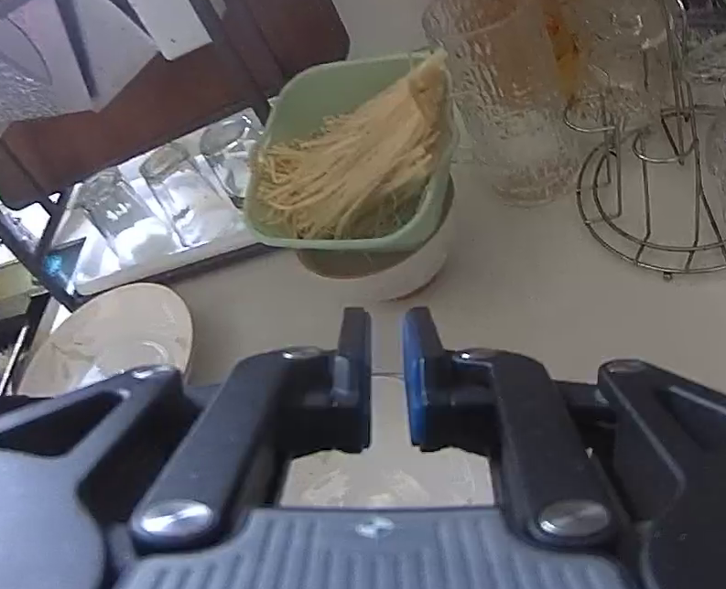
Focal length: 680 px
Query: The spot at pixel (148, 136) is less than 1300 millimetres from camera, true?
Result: yes
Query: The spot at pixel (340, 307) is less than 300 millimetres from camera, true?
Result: no
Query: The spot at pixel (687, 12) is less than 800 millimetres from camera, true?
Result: yes
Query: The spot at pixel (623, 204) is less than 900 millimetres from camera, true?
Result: yes
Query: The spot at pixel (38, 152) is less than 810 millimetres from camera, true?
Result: yes
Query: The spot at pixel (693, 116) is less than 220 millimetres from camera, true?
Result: no
